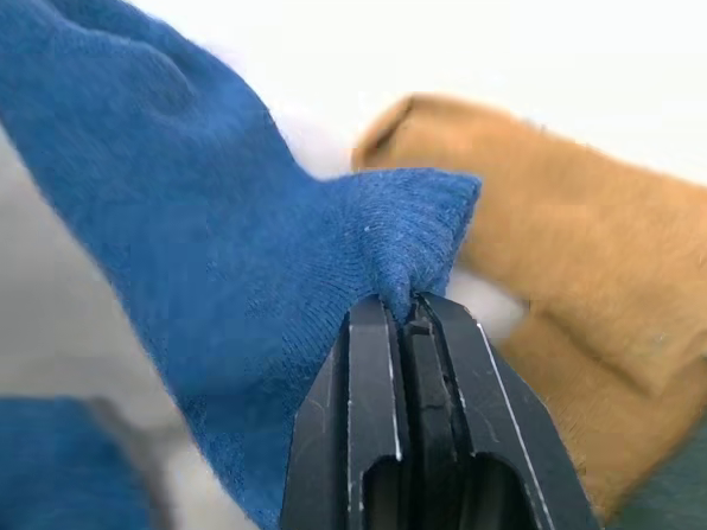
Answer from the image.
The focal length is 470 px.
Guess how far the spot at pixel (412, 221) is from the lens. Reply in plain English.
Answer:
The spot at pixel (412, 221) sits 4.0 in from the camera.
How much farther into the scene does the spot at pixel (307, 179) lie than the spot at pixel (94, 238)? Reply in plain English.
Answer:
The depth offset of the spot at pixel (307, 179) relative to the spot at pixel (94, 238) is 0.9 in.
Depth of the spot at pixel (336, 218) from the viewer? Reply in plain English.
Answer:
The camera sees the spot at pixel (336, 218) at a depth of 4.6 in.
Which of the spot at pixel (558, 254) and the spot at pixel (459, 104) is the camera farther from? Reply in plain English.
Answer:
Of the spot at pixel (558, 254) and the spot at pixel (459, 104), the more distant from the viewpoint is the spot at pixel (459, 104).
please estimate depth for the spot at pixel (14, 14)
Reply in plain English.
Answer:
The camera's distance to the spot at pixel (14, 14) comes out to 5.1 in.
